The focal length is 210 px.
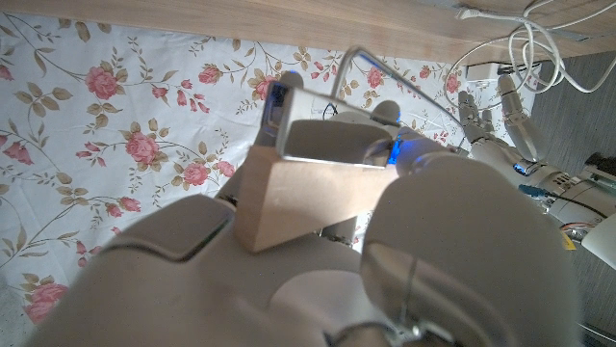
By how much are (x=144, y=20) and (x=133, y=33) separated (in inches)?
2.88

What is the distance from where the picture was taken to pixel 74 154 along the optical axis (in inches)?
16.00

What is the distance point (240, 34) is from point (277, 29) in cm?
8.0

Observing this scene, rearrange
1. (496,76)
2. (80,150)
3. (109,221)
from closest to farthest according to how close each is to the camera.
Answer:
(80,150)
(109,221)
(496,76)

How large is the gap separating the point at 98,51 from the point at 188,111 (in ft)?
0.52

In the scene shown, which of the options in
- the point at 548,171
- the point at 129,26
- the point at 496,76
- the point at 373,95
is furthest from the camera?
the point at 496,76

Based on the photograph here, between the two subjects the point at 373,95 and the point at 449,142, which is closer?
the point at 373,95

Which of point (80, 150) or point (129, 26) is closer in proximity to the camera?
point (129, 26)

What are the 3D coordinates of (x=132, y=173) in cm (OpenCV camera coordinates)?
(-37.5, -1.3, 44.7)

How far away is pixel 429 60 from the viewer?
626 millimetres

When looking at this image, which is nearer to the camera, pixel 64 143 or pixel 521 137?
pixel 521 137

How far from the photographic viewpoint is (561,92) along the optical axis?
1422 millimetres

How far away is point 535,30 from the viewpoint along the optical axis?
0.39m

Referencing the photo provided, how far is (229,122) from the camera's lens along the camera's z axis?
485mm

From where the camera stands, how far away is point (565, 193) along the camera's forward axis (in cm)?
28.9

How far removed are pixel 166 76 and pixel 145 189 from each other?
0.22 m

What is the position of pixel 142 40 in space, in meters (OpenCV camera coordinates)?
(-0.313, -0.241, 0.396)

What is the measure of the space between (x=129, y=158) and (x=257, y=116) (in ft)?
0.89

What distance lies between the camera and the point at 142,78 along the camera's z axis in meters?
0.41

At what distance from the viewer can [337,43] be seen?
474 millimetres

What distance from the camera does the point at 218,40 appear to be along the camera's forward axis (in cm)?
43.6

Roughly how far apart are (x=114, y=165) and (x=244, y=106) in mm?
283

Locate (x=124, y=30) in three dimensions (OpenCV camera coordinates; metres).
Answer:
(-0.337, -0.250, 0.384)
